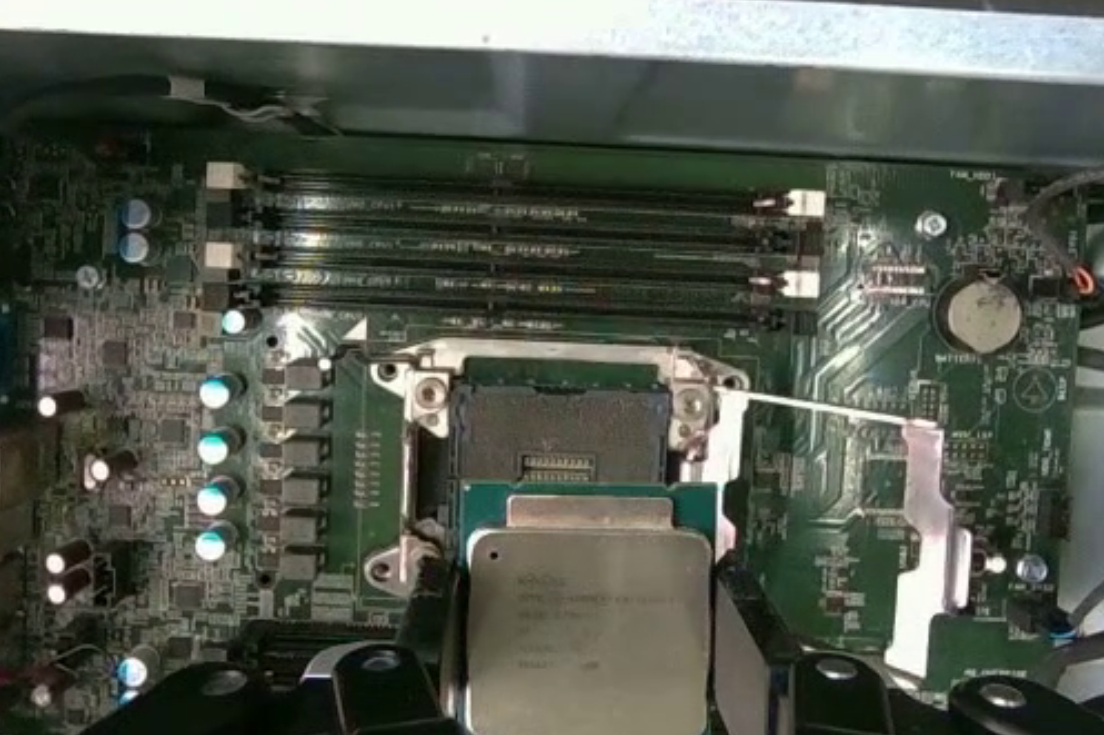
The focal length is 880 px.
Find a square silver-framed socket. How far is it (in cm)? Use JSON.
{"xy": [554, 436], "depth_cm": 24.0}
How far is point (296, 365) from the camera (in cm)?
23.6
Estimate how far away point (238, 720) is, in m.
0.096
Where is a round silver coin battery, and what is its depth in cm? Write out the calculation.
Location: (980, 314)
Opposite edges: (950, 334), (1019, 299)
Size in pixels = sqrt((1019 - 950)^2 + (334 - 299)^2) = 77 px
True size ≈ 2.1 cm
Depth = focal length * true size / size in pixels = 880 * 2.1 / 77 = 24.0 cm
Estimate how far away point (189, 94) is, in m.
0.196
